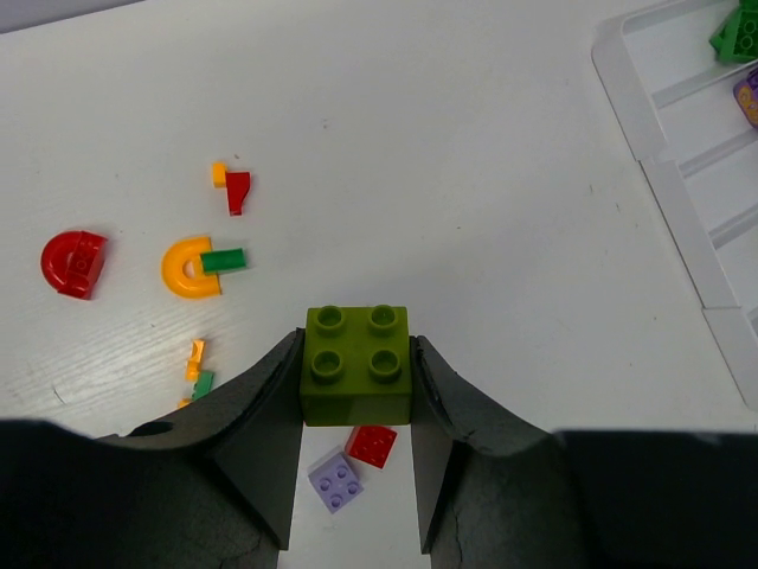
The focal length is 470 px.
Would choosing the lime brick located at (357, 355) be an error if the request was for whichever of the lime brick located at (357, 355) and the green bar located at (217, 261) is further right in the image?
no

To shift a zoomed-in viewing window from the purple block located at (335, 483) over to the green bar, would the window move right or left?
left

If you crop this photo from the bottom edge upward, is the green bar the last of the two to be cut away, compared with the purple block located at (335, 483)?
yes

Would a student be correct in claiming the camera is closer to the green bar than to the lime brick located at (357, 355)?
no

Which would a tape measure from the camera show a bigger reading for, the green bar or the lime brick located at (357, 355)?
the green bar

